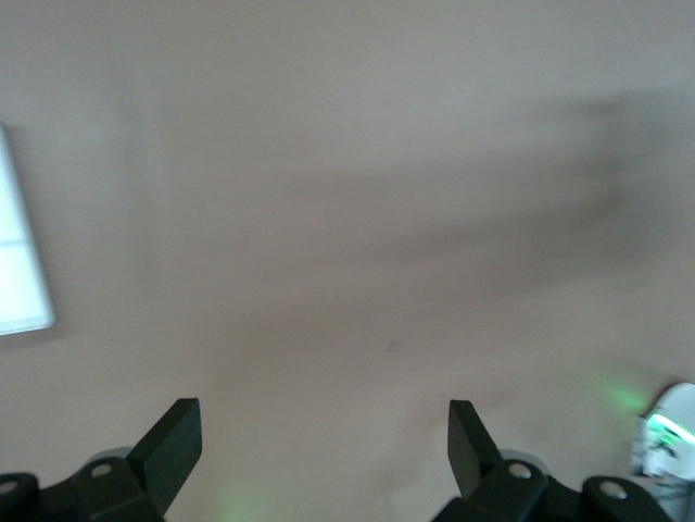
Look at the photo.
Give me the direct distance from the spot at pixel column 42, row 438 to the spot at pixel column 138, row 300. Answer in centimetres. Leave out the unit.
21.9
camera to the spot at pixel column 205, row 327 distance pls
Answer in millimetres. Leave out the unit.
572
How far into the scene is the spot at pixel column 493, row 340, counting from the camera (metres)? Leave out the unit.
0.737
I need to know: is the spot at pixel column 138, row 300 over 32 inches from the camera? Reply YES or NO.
NO.
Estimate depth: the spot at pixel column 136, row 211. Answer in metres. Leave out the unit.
0.511
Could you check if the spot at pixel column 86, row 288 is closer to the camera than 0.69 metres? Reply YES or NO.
YES.
